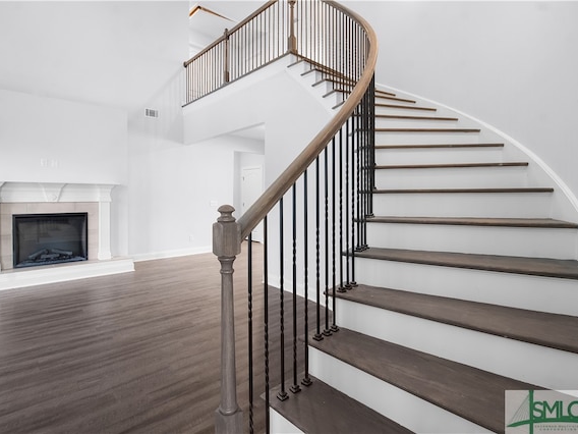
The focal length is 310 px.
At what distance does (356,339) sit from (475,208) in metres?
1.25

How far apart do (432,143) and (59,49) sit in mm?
5729

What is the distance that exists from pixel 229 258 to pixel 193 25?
8372mm

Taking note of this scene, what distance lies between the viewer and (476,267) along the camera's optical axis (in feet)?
5.14

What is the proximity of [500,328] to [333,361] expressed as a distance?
72 cm

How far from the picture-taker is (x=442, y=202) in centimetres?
219

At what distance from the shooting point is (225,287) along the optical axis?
114cm

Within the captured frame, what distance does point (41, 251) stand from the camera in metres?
4.83

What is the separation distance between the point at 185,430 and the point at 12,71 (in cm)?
567

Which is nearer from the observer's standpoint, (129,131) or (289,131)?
(289,131)

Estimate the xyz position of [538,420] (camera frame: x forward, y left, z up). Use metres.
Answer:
(1.10, -0.86, -0.70)

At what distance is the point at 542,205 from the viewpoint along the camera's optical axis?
2.04 meters

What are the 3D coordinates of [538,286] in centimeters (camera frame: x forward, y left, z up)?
(149, -117, -33)

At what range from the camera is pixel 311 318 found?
3.01 m

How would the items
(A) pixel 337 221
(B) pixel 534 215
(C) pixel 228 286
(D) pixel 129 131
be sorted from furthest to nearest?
(D) pixel 129 131
(A) pixel 337 221
(B) pixel 534 215
(C) pixel 228 286

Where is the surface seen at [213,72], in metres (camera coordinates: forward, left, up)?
(6.13, 1.49, 2.83)

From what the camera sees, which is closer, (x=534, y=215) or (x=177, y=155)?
(x=534, y=215)

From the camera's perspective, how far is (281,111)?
13.3 ft

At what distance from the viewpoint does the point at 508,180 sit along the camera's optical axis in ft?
7.76

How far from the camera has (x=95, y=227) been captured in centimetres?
529

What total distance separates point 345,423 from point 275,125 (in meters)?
3.53

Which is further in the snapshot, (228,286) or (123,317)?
(123,317)

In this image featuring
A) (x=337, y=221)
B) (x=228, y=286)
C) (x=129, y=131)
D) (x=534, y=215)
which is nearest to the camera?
(x=228, y=286)
